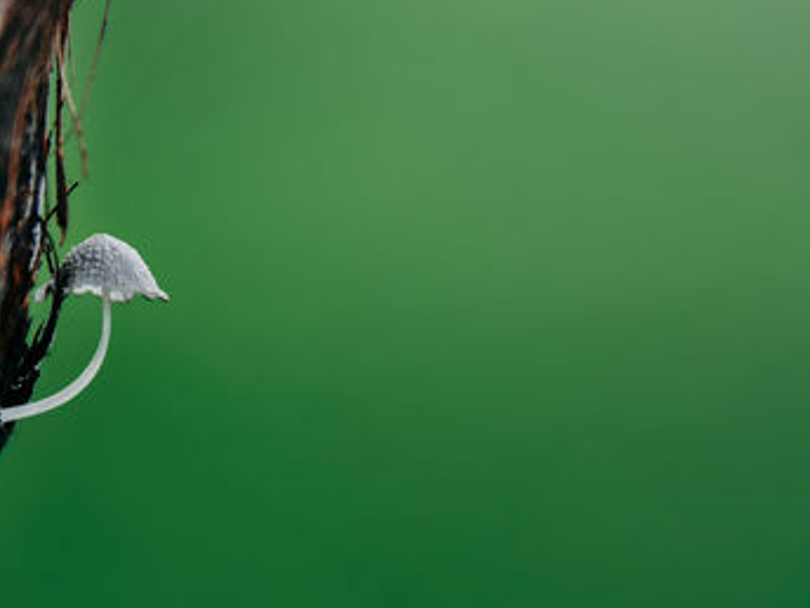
width of the tiny mushroom sprout at 104,281 - 8 mm
lens-to-mushroom stem distance - 74 mm
the mushroom stem at 74,385 ↔ the tiny mushroom sprout at 104,281 distance - 9 mm
